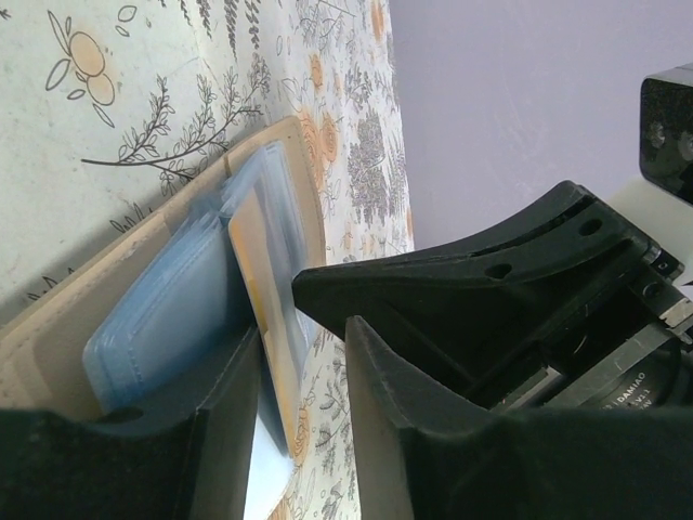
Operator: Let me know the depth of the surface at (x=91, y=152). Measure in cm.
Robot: I'd say 10.3 centimetres.
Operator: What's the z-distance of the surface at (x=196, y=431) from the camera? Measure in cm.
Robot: Roughly 6.6 centimetres from the viewpoint.
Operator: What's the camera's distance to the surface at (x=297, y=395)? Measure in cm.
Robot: The depth is 18.6 centimetres.
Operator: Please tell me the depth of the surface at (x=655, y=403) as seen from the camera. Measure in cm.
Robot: 18.2 centimetres or so.
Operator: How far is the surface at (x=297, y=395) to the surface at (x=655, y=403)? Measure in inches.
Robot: 5.4 inches
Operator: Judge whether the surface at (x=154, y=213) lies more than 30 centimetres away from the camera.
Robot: No.
